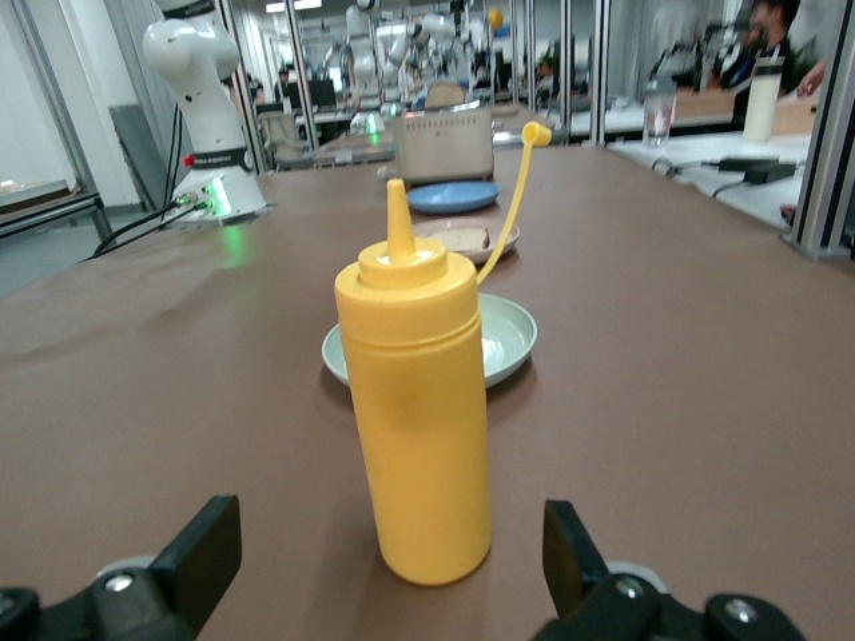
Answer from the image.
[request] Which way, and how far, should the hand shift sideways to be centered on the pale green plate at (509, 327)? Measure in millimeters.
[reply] right 91
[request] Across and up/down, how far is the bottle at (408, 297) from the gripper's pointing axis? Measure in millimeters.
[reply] right 3, then up 65
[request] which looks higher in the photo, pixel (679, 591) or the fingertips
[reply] the fingertips
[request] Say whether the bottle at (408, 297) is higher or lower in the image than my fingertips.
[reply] higher
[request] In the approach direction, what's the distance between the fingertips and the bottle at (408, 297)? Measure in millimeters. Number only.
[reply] 41
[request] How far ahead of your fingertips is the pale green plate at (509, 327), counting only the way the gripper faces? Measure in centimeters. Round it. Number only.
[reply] 35
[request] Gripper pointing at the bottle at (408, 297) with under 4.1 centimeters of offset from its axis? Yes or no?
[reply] no
